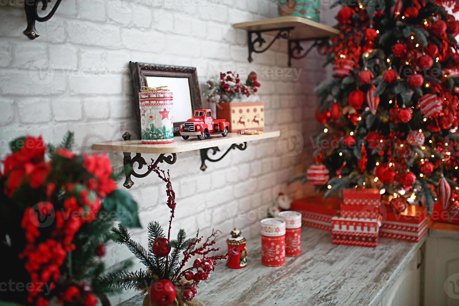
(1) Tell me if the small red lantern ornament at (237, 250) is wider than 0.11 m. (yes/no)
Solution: no
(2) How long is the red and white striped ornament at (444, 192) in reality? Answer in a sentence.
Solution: The maximum extent of the red and white striped ornament at (444, 192) is roughly 0.13 m.
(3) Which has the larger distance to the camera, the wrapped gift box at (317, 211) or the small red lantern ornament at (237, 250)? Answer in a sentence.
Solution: Out of the wrapped gift box at (317, 211) and the small red lantern ornament at (237, 250), the one further from the camera is the wrapped gift box.
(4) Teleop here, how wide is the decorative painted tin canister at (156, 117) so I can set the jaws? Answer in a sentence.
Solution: The true width of the decorative painted tin canister at (156, 117) is 0.09 m.
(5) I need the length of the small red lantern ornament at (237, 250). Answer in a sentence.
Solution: The true length of the small red lantern ornament at (237, 250), not its pixel size, is 0.14 m.
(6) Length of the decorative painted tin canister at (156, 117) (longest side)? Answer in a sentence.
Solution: The actual length of the decorative painted tin canister at (156, 117) is close to 0.15 m.
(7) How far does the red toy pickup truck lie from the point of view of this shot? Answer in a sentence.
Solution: The distance from the camera to the red toy pickup truck is 1.68 m.
